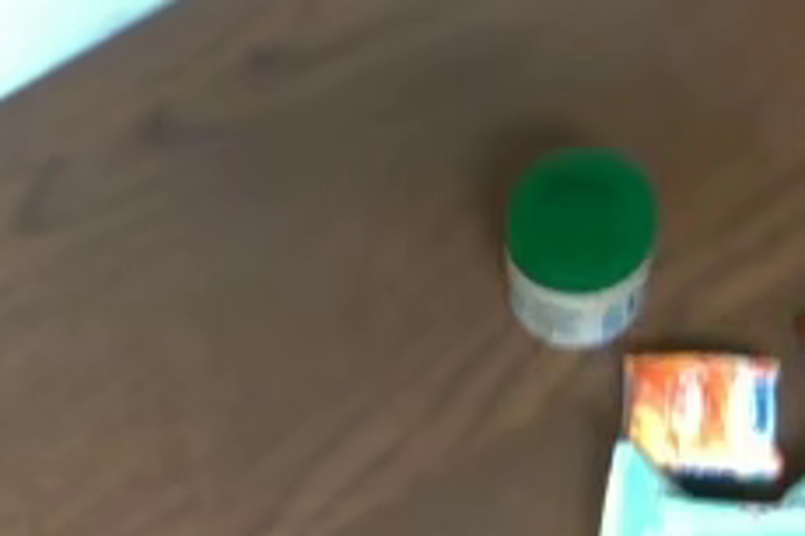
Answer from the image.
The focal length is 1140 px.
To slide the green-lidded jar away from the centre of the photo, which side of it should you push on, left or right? left
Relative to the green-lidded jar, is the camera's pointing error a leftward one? yes
